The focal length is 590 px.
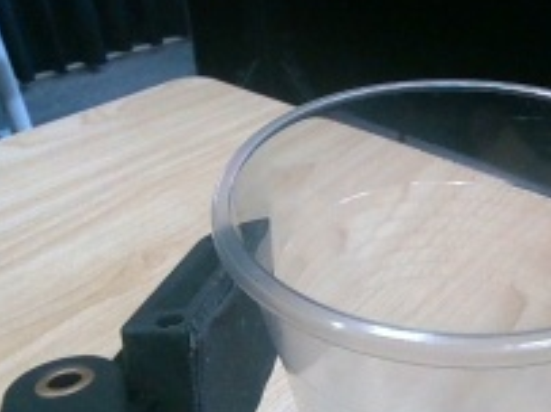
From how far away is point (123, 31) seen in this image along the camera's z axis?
2395mm

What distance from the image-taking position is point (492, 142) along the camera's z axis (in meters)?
0.096

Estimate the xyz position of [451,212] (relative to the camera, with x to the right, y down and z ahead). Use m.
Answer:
(0.032, 0.001, 0.104)

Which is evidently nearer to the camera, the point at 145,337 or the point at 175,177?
the point at 145,337

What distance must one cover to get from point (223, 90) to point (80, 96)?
173.3cm

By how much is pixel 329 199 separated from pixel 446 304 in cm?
3.8

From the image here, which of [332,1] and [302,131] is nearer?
[302,131]

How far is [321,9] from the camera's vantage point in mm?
1411

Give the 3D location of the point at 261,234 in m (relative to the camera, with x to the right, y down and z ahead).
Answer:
(-0.002, 0.004, 0.089)

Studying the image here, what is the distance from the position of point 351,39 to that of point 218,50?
0.319m

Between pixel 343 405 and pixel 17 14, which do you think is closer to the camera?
pixel 343 405

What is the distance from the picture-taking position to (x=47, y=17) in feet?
7.177

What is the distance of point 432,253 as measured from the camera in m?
0.110

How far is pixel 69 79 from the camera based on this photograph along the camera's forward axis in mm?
2248

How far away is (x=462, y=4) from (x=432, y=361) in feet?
3.845

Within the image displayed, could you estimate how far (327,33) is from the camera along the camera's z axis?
1.432m

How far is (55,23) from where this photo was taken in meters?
2.244

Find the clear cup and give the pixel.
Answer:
(462,329)
